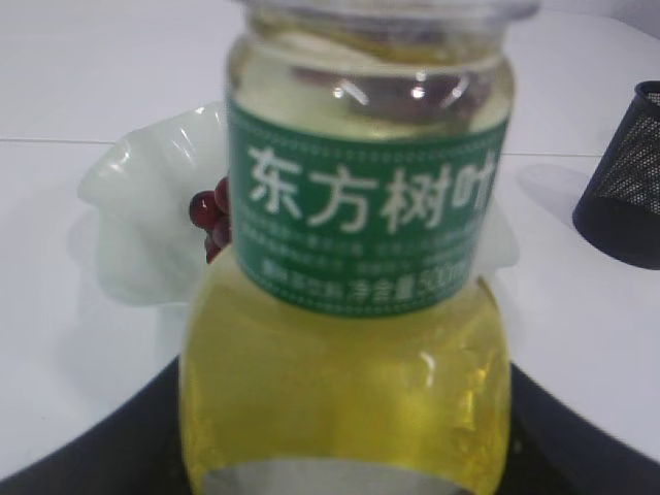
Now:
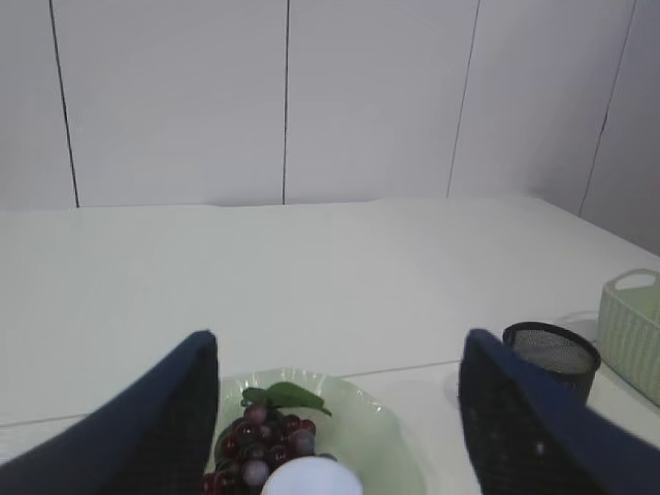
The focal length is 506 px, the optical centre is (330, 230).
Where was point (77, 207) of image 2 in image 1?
out of view
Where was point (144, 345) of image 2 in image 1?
[136, 88]
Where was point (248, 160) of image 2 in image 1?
out of view
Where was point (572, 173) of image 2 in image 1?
out of view
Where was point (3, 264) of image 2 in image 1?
out of view
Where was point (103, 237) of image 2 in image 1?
out of view
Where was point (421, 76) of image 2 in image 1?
out of view
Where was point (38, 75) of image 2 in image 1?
out of view
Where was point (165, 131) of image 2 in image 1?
out of view
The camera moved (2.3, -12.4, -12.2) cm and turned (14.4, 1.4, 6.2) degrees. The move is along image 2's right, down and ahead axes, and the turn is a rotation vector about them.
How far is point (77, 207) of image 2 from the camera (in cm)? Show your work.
In image 1: out of view, so can't triangulate
Depth by eye ~ 98.0 cm
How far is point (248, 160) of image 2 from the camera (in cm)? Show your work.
In image 1: out of view, so can't triangulate
Depth by eye ~ 101.9 cm
